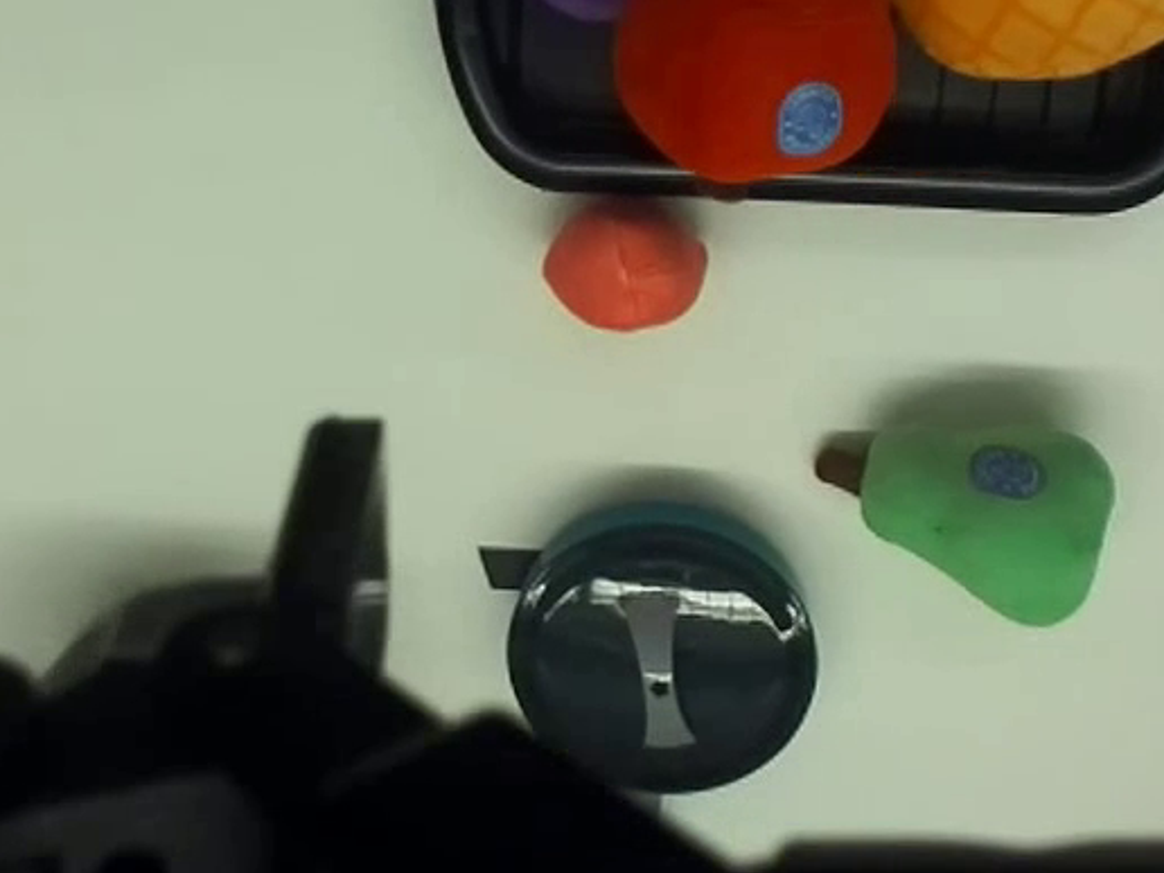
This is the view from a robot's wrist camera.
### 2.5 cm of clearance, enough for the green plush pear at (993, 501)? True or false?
False.

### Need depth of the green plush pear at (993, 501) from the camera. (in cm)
54.1 cm.

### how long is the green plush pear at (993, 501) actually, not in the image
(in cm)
7.8 cm.

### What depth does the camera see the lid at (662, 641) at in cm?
59.8 cm.

